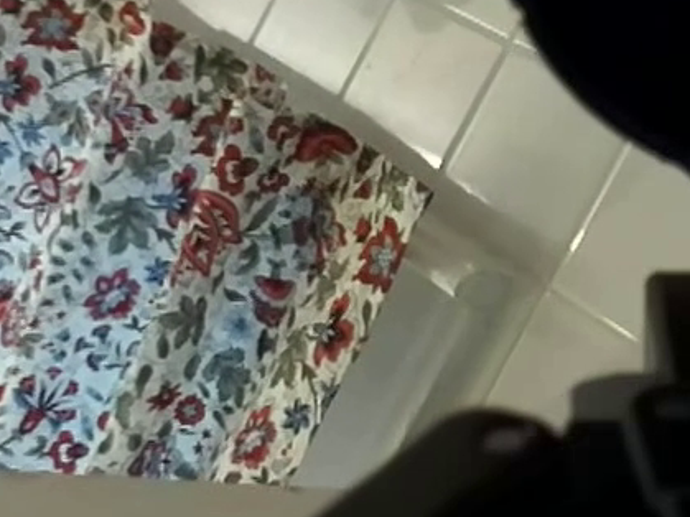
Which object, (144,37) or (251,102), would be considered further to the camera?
(144,37)

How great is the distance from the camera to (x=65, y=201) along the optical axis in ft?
2.864

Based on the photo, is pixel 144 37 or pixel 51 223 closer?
pixel 144 37

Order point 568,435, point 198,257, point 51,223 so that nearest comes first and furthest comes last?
point 568,435 → point 198,257 → point 51,223

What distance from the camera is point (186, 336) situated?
78.5cm

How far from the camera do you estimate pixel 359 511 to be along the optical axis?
110 millimetres

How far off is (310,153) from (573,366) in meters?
0.206

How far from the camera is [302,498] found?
22.56 inches

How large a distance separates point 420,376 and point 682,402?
0.594 m

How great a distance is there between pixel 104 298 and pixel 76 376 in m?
0.060

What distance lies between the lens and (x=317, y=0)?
0.859 metres

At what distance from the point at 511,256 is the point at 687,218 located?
0.119 metres

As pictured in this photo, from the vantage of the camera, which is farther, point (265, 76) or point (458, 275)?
point (265, 76)

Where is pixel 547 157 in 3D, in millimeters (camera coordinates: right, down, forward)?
(119, -60, 702)

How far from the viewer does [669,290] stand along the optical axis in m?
0.156

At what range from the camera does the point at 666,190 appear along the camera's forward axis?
0.643m

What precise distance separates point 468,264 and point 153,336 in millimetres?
218

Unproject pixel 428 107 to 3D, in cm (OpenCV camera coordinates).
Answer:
(5.4, -9.7, 77.3)

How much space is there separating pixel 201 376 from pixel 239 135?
6.06 inches

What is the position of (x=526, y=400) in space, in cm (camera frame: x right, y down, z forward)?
(10.5, 8.3, 69.6)

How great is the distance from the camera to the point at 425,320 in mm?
713

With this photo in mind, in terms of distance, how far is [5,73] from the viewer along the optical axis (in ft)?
3.150

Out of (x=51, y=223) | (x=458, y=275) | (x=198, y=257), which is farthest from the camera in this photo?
(x=51, y=223)
